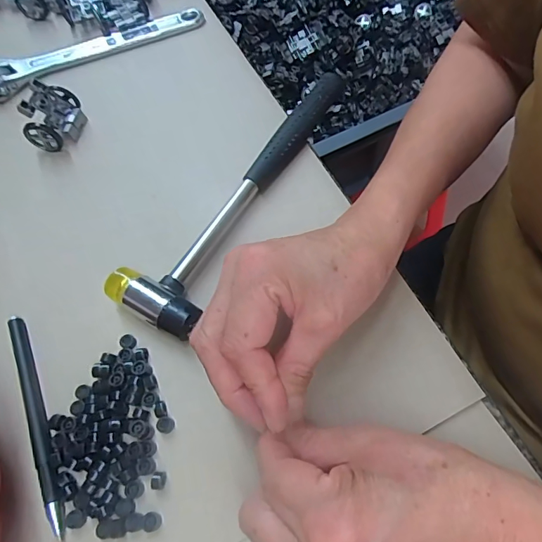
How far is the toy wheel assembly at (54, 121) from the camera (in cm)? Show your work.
Endpoints: (21, 100), (80, 136)
Actual size: about 5.7 cm
Size in the image = sqrt((80 - 21)^2 + (136 - 100)^2) = 69 px
Focal length: about 430 px
Depth = focal length * actual size / size in the image = 430 * 5.7 / 69 = 35.5 cm
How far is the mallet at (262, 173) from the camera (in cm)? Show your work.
Endpoints: (330, 73), (165, 332)
Actual size: about 22.7 cm
Size in the image = sqrt((330 - 165)^2 + (332 - 73)^2) = 307 px
Depth = focal length * actual size / size in the image = 430 * 22.7 / 307 = 31.8 cm
